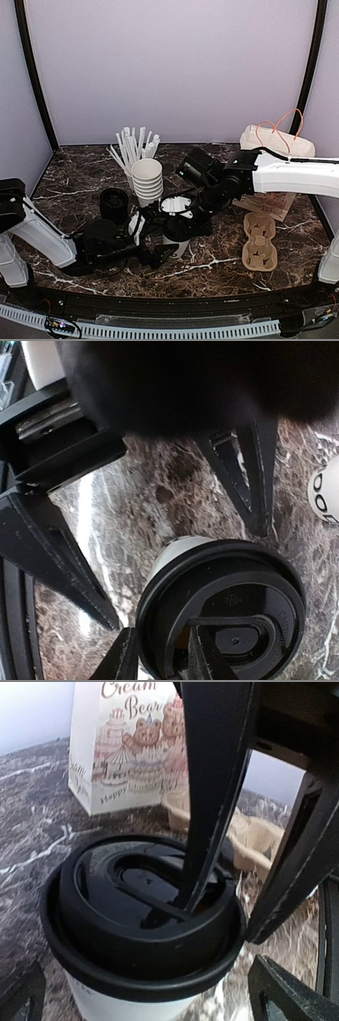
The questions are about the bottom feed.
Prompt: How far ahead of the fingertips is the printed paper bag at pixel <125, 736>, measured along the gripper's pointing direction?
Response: 28.6 centimeters.

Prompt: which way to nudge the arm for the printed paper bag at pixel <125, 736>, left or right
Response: Left.

